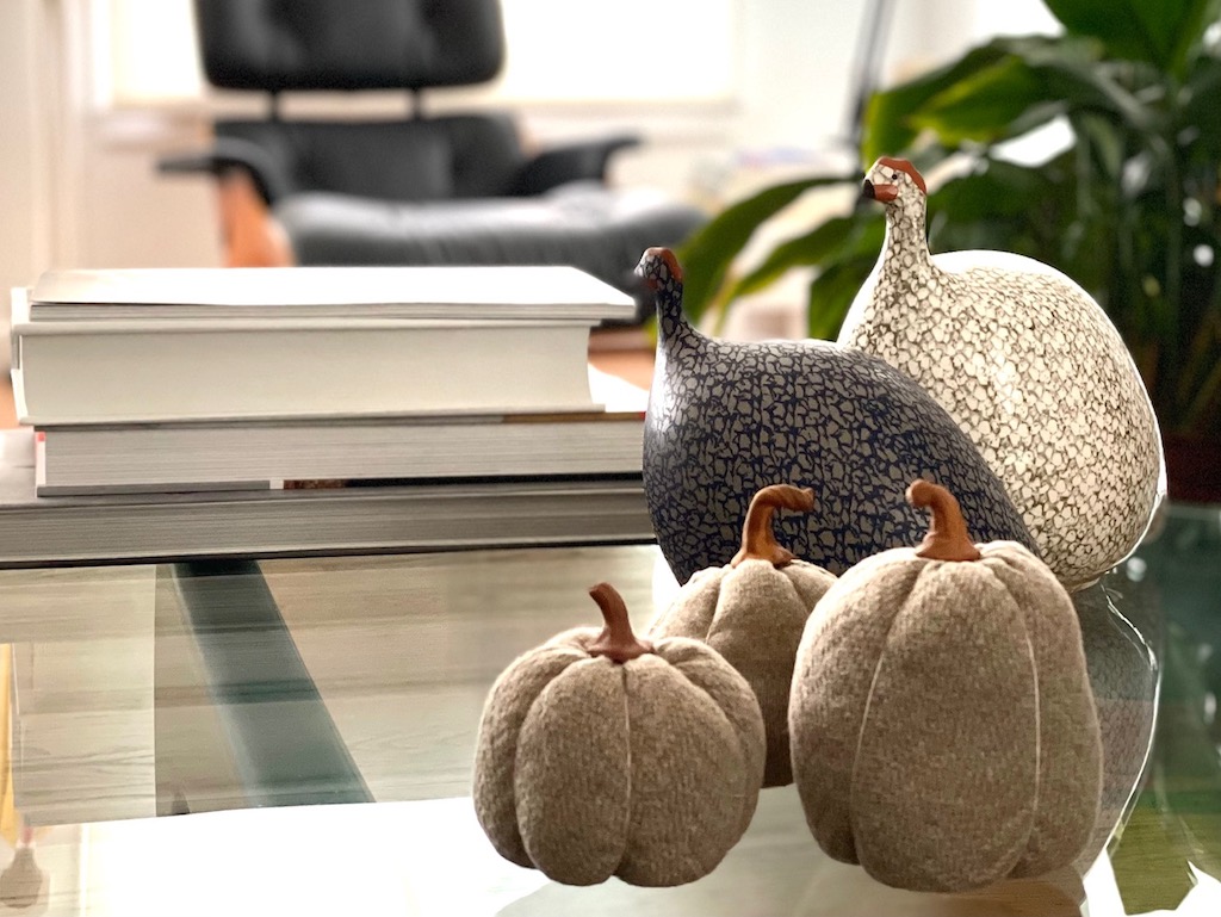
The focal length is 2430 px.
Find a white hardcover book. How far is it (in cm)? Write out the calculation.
Position in the image: (328, 295)
Endpoints: (31, 295), (631, 299)
Apparent size = sqrt((631 - 31)^2 + (299 - 295)^2) = 600 px
Physical size ≈ 31.4 cm
Distance = focal length * physical size / apparent size = 2430 * 31.4 / 600 = 127.2 cm
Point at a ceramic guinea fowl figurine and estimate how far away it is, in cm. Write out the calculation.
Position in the image: (1018, 380)
Endpoints: (865, 184), (1139, 539)
Apparent size = sqrt((1139 - 865)^2 + (539 - 184)^2) = 448 px
Physical size ≈ 20.5 cm
Distance = focal length * physical size / apparent size = 2430 * 20.5 / 448 = 111.2 cm
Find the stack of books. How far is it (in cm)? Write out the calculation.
Position in the image: (320, 379)
Endpoints: (12, 375), (638, 390)
Apparent size = sqrt((638 - 12)^2 + (390 - 375)^2) = 626 px
Physical size ≈ 32.2 cm
Distance = focal length * physical size / apparent size = 2430 * 32.2 / 626 = 125.0 cm
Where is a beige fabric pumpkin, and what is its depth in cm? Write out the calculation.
Position in the image: (947, 712)
Endpoints: (924, 481), (961, 887)
Apparent size = sqrt((961 - 924)^2 + (887 - 481)^2) = 408 px
Physical size ≈ 14.0 cm
Distance = focal length * physical size / apparent size = 2430 * 14.0 / 408 = 83.4 cm
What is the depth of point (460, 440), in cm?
127.9
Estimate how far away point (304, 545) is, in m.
1.28
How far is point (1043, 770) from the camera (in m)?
0.83
